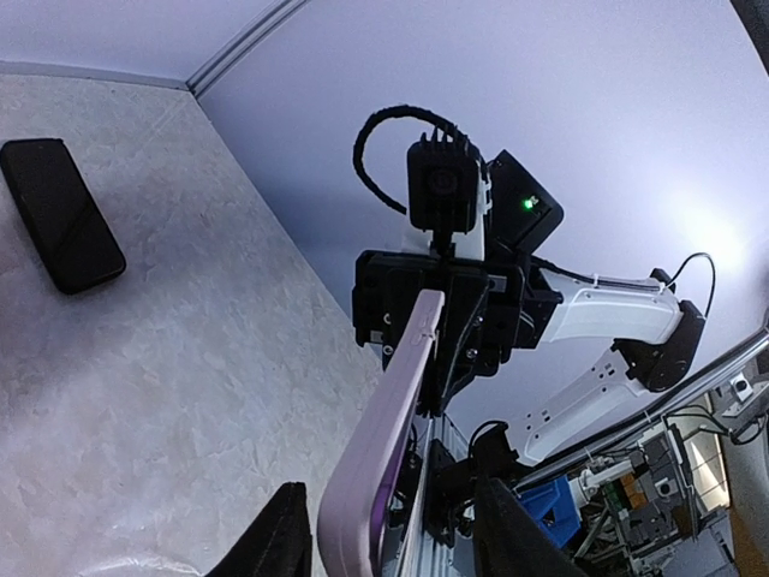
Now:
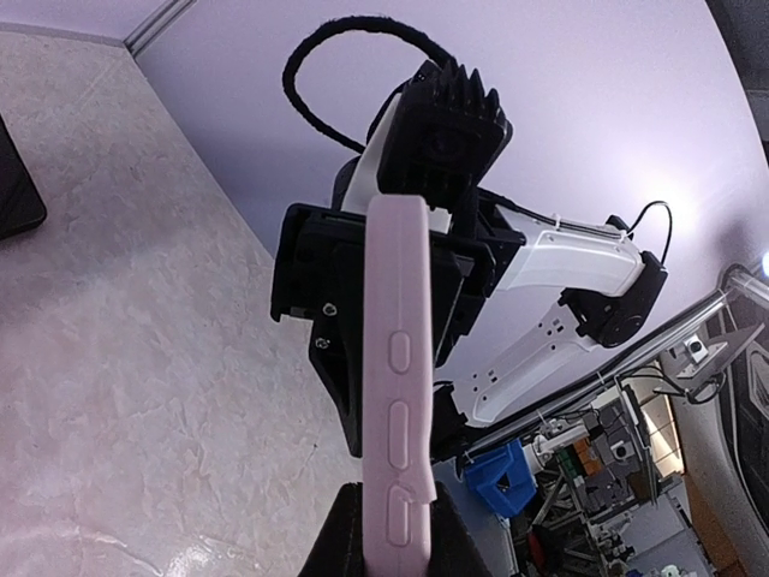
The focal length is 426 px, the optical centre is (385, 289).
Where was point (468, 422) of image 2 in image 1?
[518, 459]
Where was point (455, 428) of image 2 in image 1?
[506, 465]
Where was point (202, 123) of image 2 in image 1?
[265, 165]
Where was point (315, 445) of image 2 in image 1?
hidden
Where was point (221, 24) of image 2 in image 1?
[282, 69]
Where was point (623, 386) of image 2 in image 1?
[669, 425]
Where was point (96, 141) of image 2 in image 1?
[167, 188]
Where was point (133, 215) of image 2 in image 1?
[206, 262]
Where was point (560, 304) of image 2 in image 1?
[612, 350]
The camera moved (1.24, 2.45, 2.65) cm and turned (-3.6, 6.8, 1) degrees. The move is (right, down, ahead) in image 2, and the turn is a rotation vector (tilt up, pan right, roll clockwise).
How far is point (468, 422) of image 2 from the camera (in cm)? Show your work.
Match in image 1: (518, 459)
Lens distortion: too large to triangulate
Depth ≈ 53.3 cm
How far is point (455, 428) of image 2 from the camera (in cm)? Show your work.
Match in image 1: (506, 465)
Lens distortion: too large to triangulate
Depth ≈ 53.6 cm
